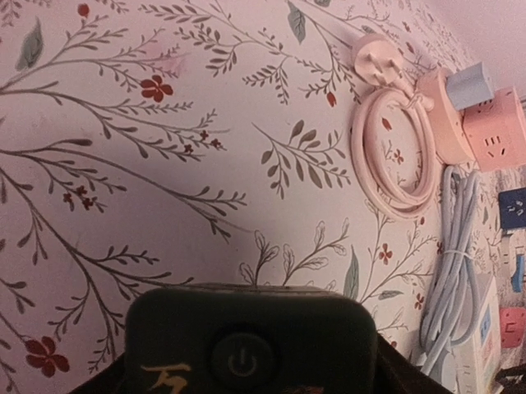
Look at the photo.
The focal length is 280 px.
> Compared with the spot now at the image centre, does the white power strip slip out of the picture earlier or later when the camera turns right?
Later
> Which thirds line would the white plug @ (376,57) have to cross the centre of the frame to reach: right or left?
Left
> If I stand where the camera is, which way do I move my hand to go from the white plug to the white power strip, right or left?
Right
